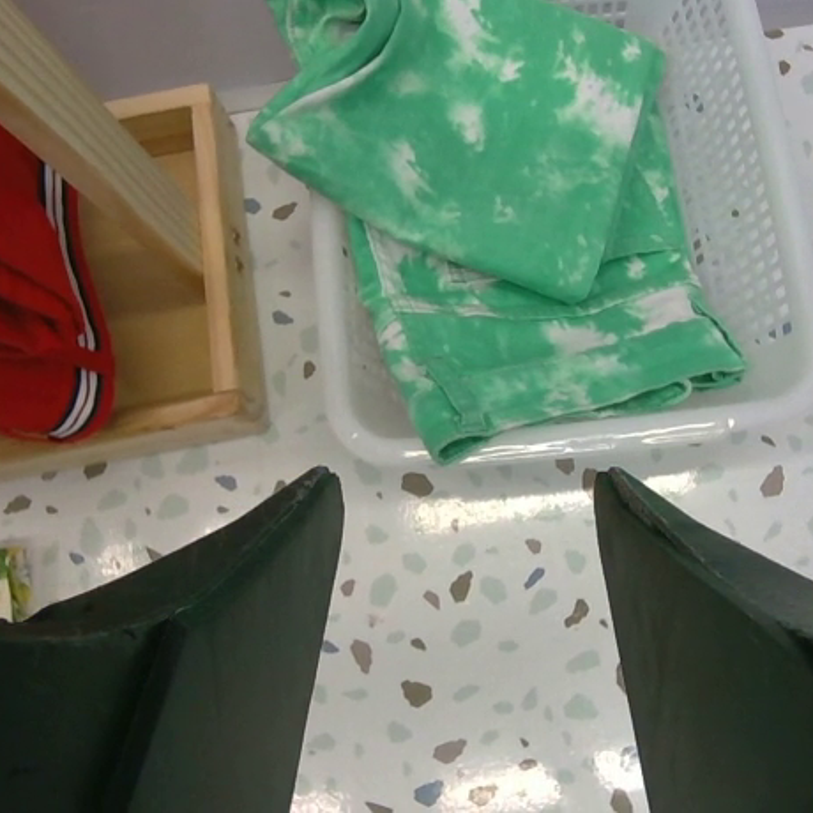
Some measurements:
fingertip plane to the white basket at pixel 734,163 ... 12 inches
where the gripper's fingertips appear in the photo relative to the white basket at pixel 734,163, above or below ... below
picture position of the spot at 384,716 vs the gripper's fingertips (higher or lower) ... lower
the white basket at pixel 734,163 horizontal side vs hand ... right
